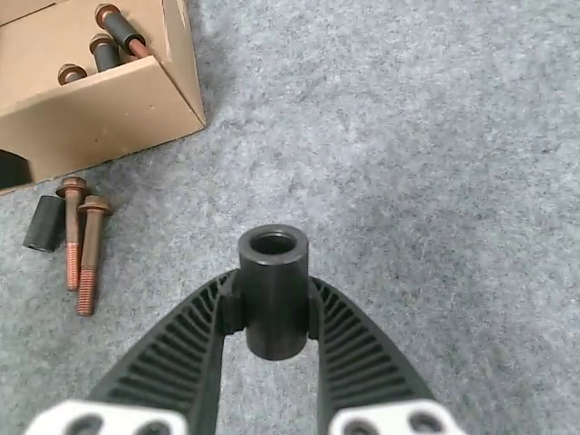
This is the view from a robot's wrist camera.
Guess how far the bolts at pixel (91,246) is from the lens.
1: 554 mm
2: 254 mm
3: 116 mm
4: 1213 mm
2: 254 mm
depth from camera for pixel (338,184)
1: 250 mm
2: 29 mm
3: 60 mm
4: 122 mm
1: 250 mm
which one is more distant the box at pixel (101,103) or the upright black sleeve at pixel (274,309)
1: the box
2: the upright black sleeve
1: the box
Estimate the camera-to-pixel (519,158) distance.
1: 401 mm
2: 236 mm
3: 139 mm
2: 236 mm
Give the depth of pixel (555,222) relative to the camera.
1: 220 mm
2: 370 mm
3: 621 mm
1: 220 mm
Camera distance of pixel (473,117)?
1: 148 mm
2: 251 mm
2: 251 mm
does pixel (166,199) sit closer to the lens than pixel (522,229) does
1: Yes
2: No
2: No
